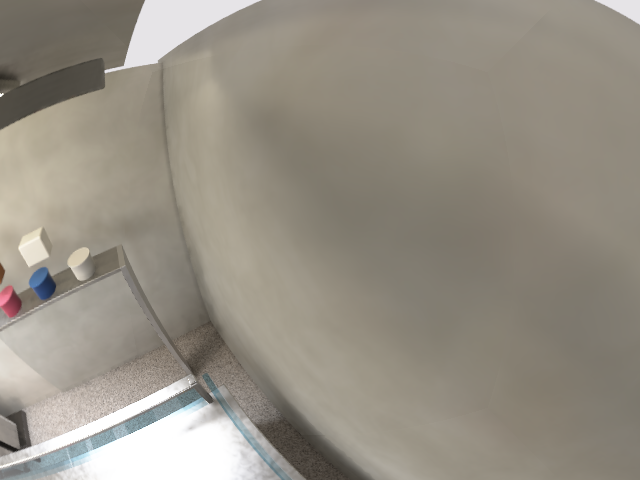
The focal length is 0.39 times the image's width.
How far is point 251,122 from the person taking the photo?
0.635m

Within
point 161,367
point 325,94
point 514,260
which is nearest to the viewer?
point 514,260

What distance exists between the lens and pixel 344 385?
0.796m

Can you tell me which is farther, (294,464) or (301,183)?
(294,464)

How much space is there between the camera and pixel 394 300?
19.03 inches

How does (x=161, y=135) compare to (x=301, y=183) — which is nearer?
(x=301, y=183)

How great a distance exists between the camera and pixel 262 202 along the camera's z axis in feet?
2.427

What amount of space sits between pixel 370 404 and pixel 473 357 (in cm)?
49.9

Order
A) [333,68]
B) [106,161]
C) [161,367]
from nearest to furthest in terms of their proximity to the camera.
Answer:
[333,68] < [106,161] < [161,367]

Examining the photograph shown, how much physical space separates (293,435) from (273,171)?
2534mm

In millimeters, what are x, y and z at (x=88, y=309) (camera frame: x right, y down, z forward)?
(-2243, 673, 1590)

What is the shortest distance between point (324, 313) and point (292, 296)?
0.156 m

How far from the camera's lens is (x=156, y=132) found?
1487 millimetres

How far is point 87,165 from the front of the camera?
1.181 metres

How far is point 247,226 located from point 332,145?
535mm

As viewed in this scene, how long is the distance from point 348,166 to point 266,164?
0.960 ft

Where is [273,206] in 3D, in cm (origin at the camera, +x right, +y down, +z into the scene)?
(-13.3, -9.6, 69.9)

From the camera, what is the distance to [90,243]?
4.704 feet

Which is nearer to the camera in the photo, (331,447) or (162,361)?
(331,447)

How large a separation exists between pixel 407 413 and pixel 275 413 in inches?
84.70

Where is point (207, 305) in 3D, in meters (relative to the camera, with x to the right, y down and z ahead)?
(-1.294, 0.753, 2.586)

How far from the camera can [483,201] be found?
0.291m

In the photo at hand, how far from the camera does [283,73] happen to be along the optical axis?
0.474 metres
